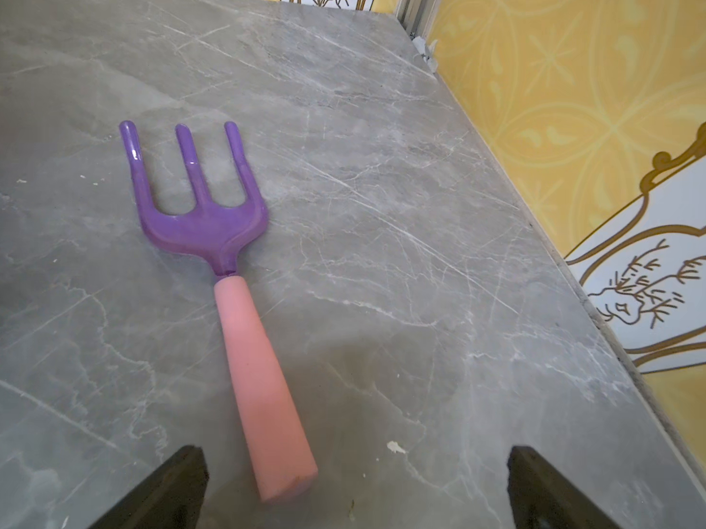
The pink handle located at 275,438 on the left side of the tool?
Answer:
yes
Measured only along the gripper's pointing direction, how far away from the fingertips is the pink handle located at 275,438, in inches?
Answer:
1.4 inches
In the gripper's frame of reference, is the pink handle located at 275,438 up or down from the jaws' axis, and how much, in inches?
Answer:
1.4 inches down
